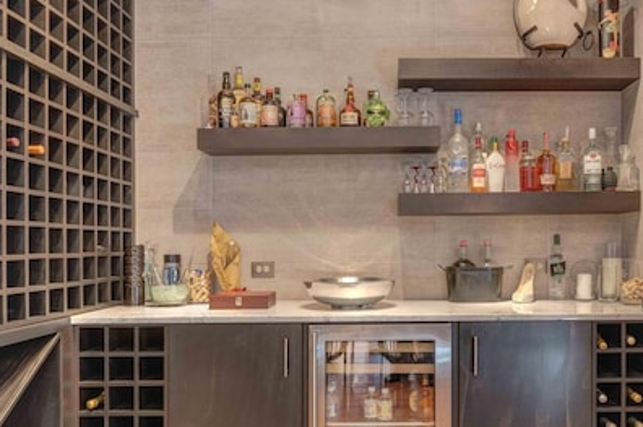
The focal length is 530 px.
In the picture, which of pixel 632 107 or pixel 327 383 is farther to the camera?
pixel 632 107

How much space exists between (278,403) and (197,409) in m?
0.33

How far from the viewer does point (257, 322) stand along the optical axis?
2162mm

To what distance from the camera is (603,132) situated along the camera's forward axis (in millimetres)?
2714

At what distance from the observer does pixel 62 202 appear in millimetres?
2217

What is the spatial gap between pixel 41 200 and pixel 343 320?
1.28 metres

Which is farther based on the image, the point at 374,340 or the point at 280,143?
the point at 280,143

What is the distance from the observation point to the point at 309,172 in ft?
9.18

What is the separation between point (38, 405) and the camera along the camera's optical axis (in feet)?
6.95

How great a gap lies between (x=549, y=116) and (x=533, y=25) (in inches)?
18.2

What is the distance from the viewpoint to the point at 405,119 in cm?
272

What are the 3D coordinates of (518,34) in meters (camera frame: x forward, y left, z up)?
(2.78, -1.03, 0.92)

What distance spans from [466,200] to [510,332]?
0.67 m

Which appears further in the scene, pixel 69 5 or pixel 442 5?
pixel 442 5

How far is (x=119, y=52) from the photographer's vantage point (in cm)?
273

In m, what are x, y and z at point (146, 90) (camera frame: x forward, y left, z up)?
(2.87, 0.91, 0.64)

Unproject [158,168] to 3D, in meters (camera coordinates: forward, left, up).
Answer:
(2.86, 0.86, 0.23)

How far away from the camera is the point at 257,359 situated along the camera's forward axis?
7.05 ft

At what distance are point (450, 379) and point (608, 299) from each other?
3.36 feet

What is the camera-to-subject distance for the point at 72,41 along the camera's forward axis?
7.75 feet

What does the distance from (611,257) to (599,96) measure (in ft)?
2.75
